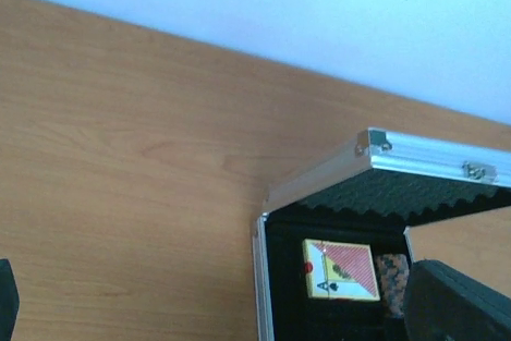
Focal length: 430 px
If someone accidentally deleted half the image and the case lid survived, which half went, right or left?
left

If I poke the case lid on its right side, will it slide toward the centre of the photo?
yes

Poking the red-backed card deck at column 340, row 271 so it moves away from the image's vertical centre line: left or right side?
left

Would a gripper starting at the right edge of the image have less or more risk of hitting the red-backed card deck than one at the left edge?
more

